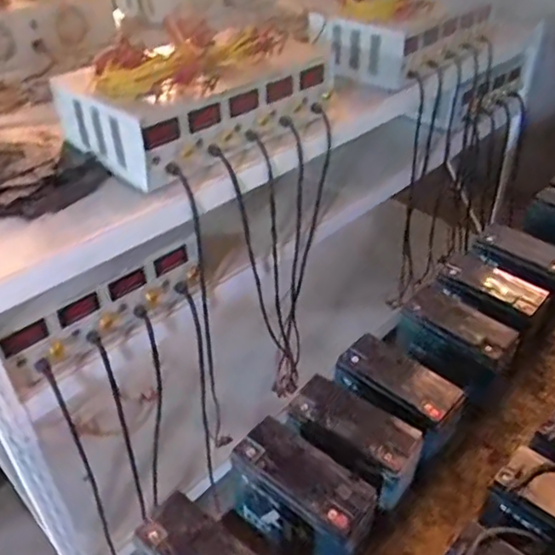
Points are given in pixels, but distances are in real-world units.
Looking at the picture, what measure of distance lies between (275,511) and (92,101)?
752 mm

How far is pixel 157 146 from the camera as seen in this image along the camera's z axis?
1.033 m

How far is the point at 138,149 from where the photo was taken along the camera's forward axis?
1.021 metres

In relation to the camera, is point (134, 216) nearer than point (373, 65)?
Yes

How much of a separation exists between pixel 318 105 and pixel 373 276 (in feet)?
2.325

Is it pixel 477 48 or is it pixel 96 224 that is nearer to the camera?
pixel 96 224

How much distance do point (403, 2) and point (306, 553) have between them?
1.243m

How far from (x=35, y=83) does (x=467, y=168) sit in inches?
51.55

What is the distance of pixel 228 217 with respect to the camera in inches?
47.06

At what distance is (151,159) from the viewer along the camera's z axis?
3.388ft

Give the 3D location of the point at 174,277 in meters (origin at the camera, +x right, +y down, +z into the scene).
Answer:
(-0.201, 0.001, 1.142)

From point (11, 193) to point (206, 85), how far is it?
1.260ft

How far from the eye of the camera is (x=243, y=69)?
1162 millimetres

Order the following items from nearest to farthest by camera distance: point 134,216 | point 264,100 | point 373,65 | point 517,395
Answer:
point 517,395, point 134,216, point 264,100, point 373,65

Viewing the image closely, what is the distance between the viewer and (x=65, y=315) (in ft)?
3.335

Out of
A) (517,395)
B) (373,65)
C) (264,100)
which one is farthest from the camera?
(373,65)

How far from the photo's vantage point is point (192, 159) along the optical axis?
1.071 meters

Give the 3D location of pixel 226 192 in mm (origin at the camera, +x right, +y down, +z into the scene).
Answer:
(-97, -162, 1125)

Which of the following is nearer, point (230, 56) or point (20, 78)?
point (230, 56)

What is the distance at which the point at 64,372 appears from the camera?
1.027 metres

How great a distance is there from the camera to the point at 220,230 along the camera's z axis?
121.3 cm

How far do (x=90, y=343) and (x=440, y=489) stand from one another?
634mm

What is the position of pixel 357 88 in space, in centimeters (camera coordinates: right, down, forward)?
(20.4, -47.9, 148.4)
